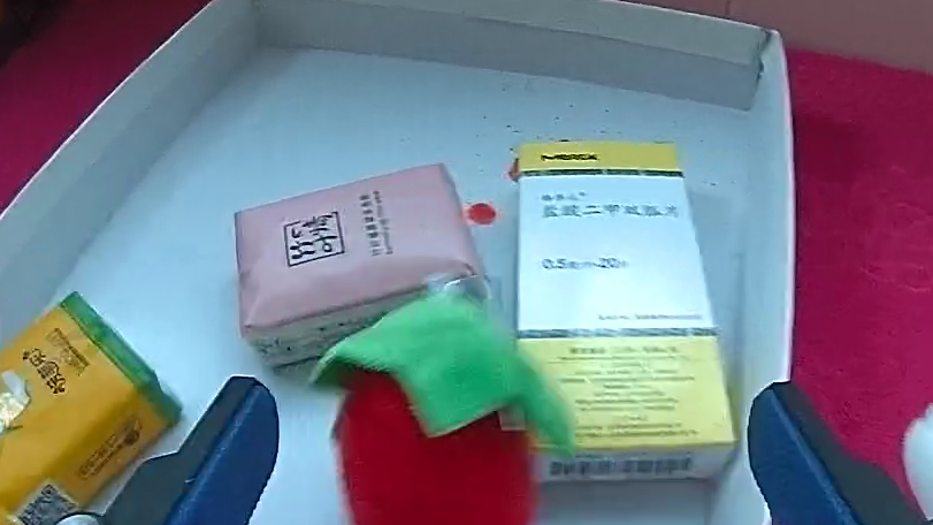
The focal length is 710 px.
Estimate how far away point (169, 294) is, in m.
0.230
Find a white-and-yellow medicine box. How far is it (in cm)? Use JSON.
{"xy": [613, 316], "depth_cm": 18.9}
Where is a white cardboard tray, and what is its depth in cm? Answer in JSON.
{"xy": [153, 200], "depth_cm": 26.4}
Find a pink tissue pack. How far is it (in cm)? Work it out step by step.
Location: (354, 258)
Edges: (238, 295), (471, 234)
Apparent size = √((471 − 238)² + (295 − 234)²) = 241 px
Real size ≈ 7.1 cm
Depth = focal length × real size / apparent size = 710 × 7.1 / 241 = 20.9 cm
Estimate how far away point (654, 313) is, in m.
0.190
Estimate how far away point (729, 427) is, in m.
0.165
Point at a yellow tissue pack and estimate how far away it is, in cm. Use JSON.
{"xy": [55, 425], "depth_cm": 16.3}
